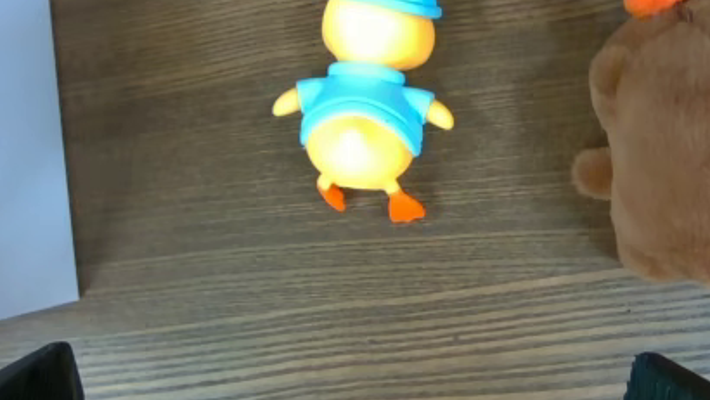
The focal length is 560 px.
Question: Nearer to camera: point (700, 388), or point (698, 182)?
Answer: Point (700, 388) is closest.

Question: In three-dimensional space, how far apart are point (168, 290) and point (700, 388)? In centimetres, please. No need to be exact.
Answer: Straight line: 25cm.

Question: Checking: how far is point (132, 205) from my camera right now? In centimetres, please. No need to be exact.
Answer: Depth: 29cm.

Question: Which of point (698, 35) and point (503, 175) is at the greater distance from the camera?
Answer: My answer is point (503, 175).

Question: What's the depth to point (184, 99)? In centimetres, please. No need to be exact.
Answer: 29cm.

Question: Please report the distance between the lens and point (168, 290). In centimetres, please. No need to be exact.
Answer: That's 29cm.

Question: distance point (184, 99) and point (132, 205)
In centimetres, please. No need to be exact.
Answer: That's roughly 6cm.

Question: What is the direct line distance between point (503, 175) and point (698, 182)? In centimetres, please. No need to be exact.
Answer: About 9cm apart.

